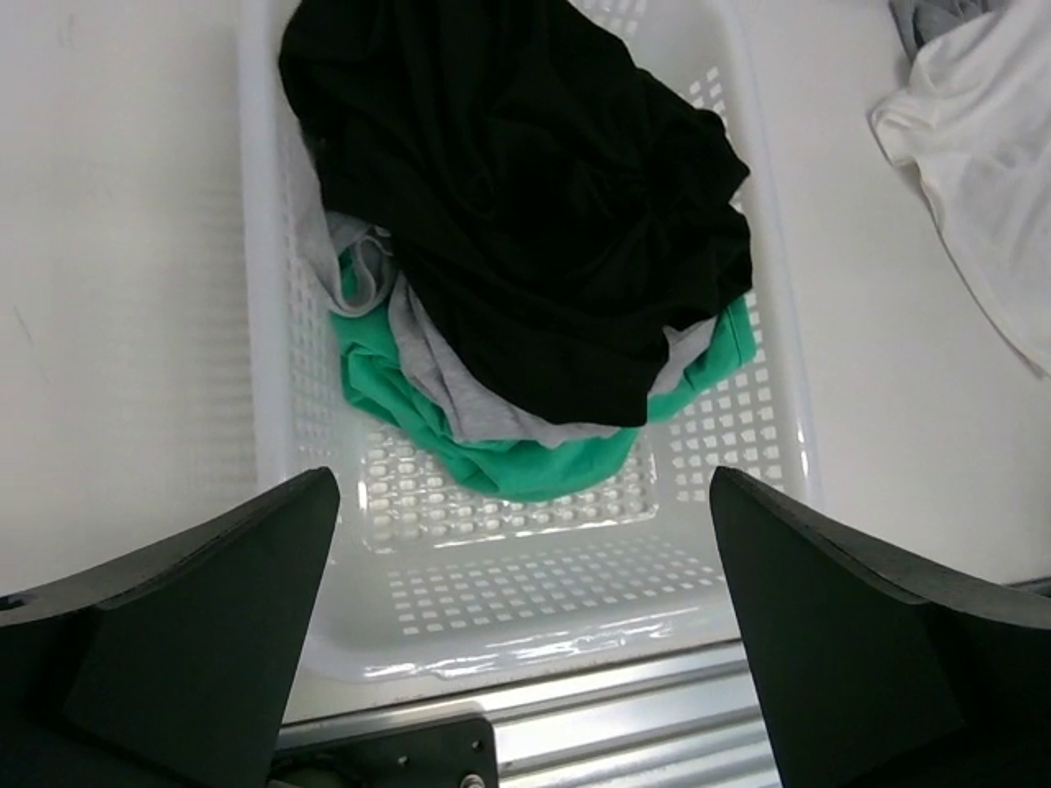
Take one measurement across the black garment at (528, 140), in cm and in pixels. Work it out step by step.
True size ≈ 15.1 cm
Edges: (413, 287), (612, 36)
Size in the image = sqrt((612 - 413)^2 + (287 - 36)^2) = 320 px
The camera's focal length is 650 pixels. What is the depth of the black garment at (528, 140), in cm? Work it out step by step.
Depth = focal length * true size / size in the image = 650 * 15.1 / 320 = 30.7 cm
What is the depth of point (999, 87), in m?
0.52
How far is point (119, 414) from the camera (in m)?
0.33
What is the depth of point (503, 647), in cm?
27.2
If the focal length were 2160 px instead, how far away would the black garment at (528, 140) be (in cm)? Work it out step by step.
Depth = focal length * true size / size in the image = 2160 * 15.1 / 320 = 101.9 cm
